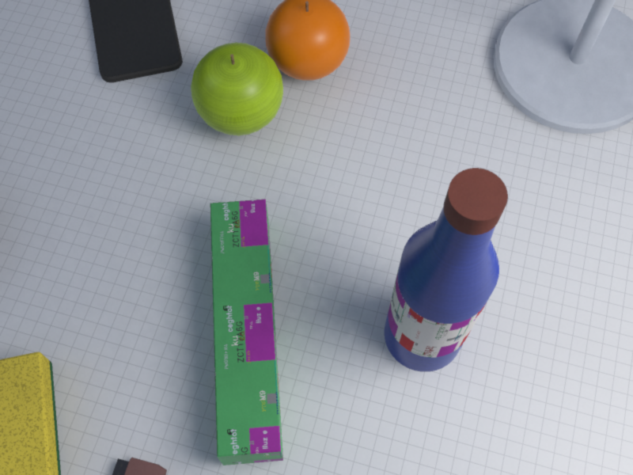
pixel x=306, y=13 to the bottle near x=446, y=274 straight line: 30.2 centimetres
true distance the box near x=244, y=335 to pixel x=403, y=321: 11.8 centimetres
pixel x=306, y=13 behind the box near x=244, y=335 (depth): 8.6 centimetres
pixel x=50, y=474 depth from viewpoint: 53.7 centimetres
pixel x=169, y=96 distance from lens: 69.7 centimetres
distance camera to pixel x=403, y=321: 52.1 centimetres
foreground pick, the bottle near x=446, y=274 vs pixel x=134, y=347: The bottle near x=446, y=274
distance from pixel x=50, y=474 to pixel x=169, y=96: 33.2 centimetres
